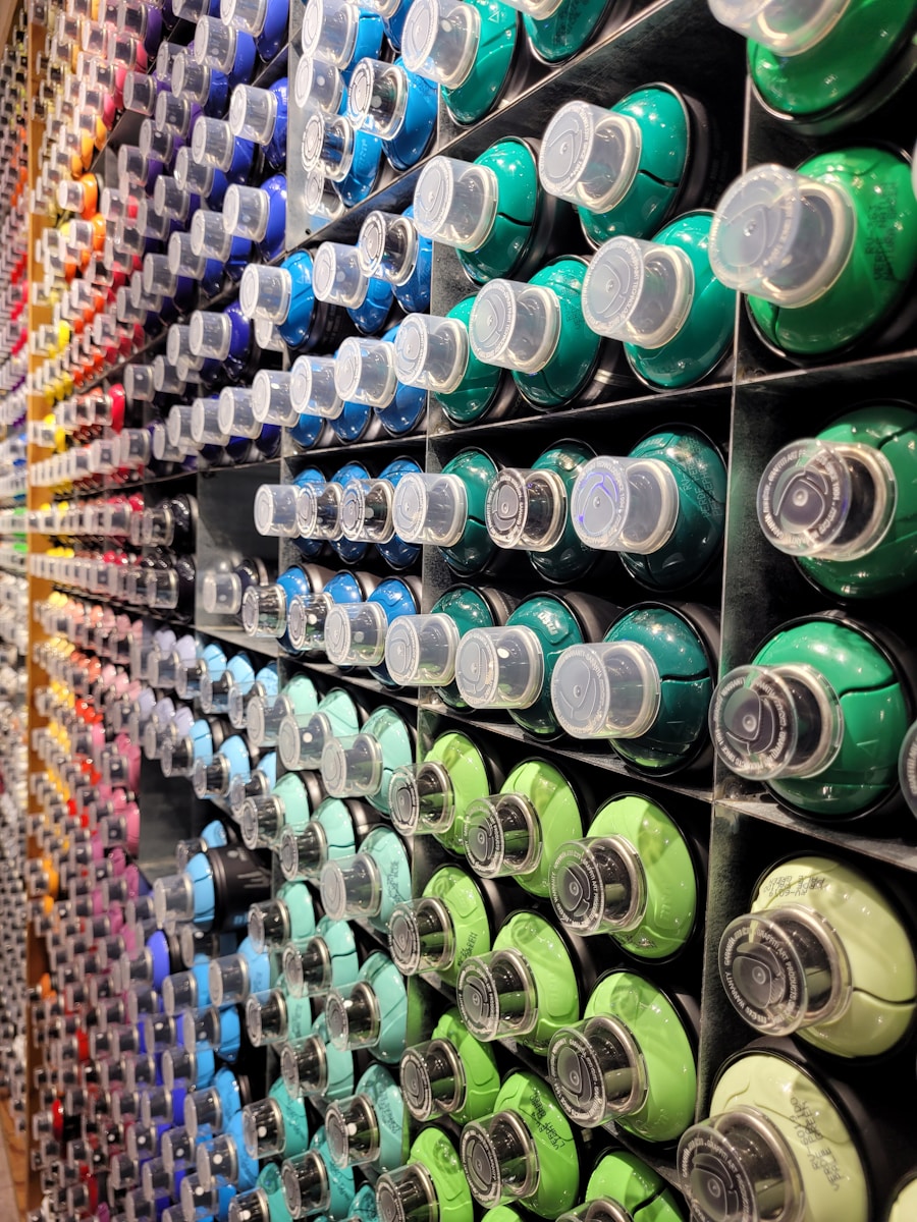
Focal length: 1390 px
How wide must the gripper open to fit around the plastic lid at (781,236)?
1.4 inches
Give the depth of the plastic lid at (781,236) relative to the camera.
14.1 inches
